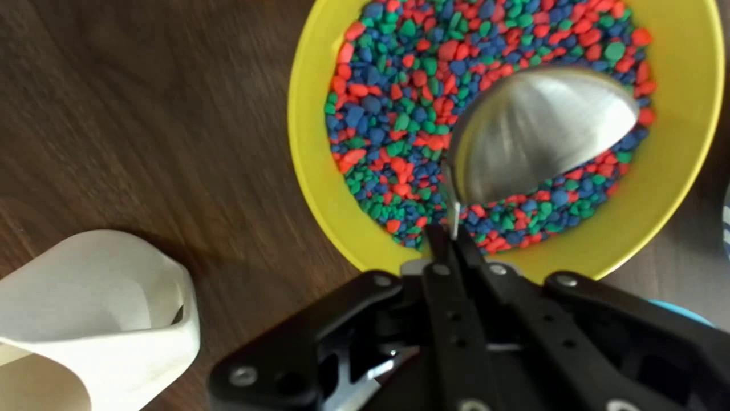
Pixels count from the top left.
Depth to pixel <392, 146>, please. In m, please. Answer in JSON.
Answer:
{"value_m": 0.203}
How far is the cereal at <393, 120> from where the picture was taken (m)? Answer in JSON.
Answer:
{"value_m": 0.198}
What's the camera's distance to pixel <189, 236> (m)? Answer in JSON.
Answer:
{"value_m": 0.255}
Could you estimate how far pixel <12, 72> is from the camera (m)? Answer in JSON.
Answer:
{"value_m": 0.220}
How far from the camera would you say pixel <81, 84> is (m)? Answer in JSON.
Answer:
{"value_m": 0.223}
